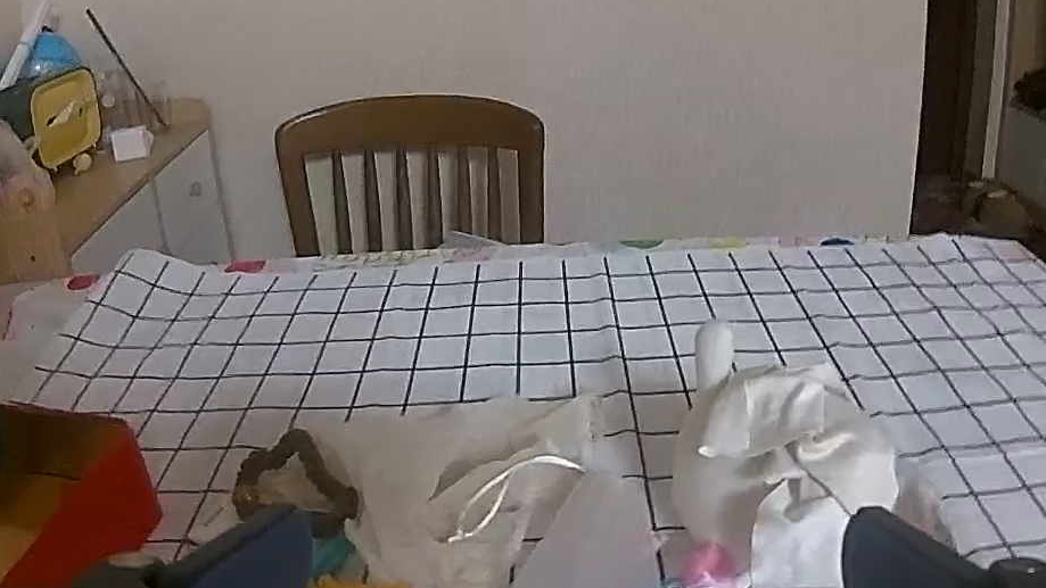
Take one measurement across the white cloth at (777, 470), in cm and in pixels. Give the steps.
Physical size ≈ 10.2 cm
Opposite edges: (739, 568), (818, 368)
Apparent size = √((818 − 739)² + (568 − 368)²) = 215 px
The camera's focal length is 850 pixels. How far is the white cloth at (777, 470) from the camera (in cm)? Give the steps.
Depth = focal length × physical size / apparent size = 850 × 10.2 / 215 = 40.3 cm
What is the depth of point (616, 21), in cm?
139.3
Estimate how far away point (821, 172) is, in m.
1.558
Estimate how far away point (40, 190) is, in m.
0.922
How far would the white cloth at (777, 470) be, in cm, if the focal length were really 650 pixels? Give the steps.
Depth = focal length × physical size / apparent size = 650 × 10.2 / 215 = 30.8 cm
